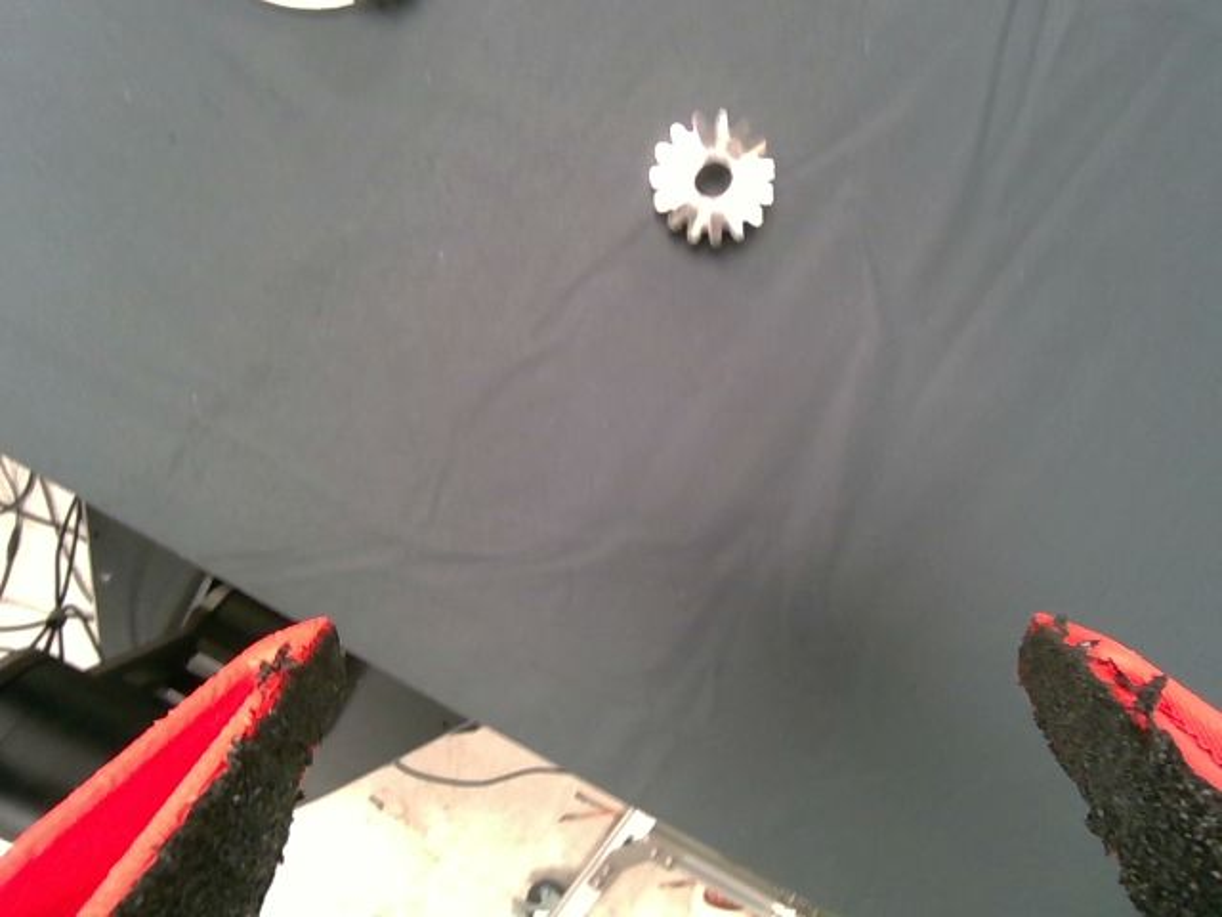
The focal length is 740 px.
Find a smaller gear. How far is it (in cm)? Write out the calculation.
Position in the image: (711, 176)
Edge pixels: (664, 141), (763, 220)
Span in the image = √((763 − 664)² + (220 − 141)²) = 127 px
Actual span ≈ 5.3 cm
Distance from the camera = focal length × actual span / span in the image = 740 × 5.3 / 127 = 30.9 cm
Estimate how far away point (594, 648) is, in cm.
37.5
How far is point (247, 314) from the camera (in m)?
0.342
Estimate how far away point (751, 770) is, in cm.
38.8
